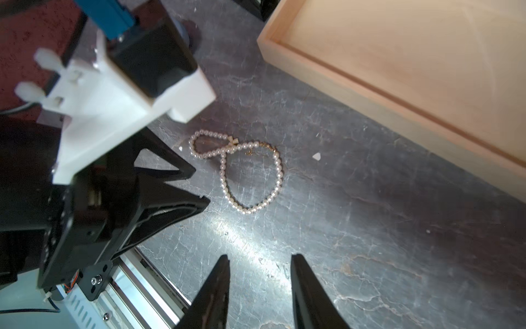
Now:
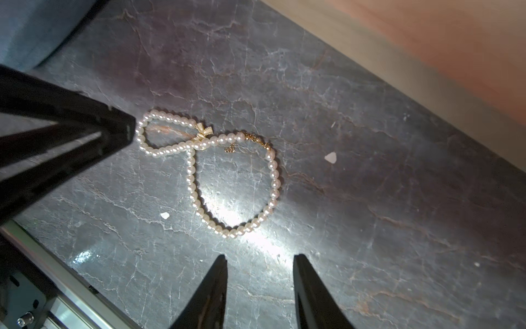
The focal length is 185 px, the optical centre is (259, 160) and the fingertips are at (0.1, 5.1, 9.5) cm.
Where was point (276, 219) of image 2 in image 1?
[280, 200]
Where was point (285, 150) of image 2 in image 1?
[285, 152]
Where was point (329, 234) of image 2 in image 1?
[318, 210]
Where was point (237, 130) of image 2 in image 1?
[254, 140]
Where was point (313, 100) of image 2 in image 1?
[304, 120]
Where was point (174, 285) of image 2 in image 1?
[205, 253]
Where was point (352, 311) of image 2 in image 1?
[338, 272]
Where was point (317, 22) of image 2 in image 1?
[302, 75]
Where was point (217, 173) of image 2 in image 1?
[240, 169]
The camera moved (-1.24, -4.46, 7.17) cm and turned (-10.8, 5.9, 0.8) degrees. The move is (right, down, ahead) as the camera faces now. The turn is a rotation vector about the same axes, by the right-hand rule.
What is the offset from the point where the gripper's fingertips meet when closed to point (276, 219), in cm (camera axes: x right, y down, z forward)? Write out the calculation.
In image 1: (280, 200)
Lens distortion: small
Corrected for the turn = (280, 200) rotated by (10.8, -5.9, -0.8) degrees = (261, 164)
Parallax in y = 164 - 219 = -55 px
Pixels from centre = 164 - 160 = 4 px
Depth = (focal length * move down - pixels from centre * move ahead) / parallax = (185 * (-4.46) - 4 * 7.17) / (-55) = (-825.1 - 28.68) / (-55) = -853.78 / (-55) = 15.5 cm
Right of the camera ≈ 1.4 cm
Down from the camera ≈ 4.6 cm
From the fingertips = (right, down, depth) - fingertips = (1.4, 4.6, 15.5) - (0.1, 5.1, 9.5) = (1.3, -0.5, 6.0) cm
Is that point where the fingertips would close? no
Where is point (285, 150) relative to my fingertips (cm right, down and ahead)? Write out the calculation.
In image 1: (285, 152)
Lens distortion: small
Corrected for the turn = (285, 152) rotated by (10.8, -5.9, -0.8) degrees = (266, 116)
Parallax in y = 116 - 150 = -34 px
Pixels from centre = 116 - 160 = -44 px
Depth = (focal length * move down - pixels from centre * move ahead) / parallax = (185 * (-4.46) - (-44) * 7.17) / (-34) = (-825.1 - (-315.48)) / (-34) = -509.62 / (-34) = 15.0 cm
Right of the camera = (x - centre x) * depth / focal length = (285 - 259) * 15.0 / 185 = 2.1 cm
Down from the camera = (y - centre y) * depth / focal length = (150 - 160) * 15.0 / 185 = -0.8 cm
From the fingertips = (right, down, depth) - fingertips = (2.1, -0.8, 15.0) - (0.1, 5.1, 9.5) = (2.0, -5.9, 5.5) cm
Is that point where the fingertips would close? no
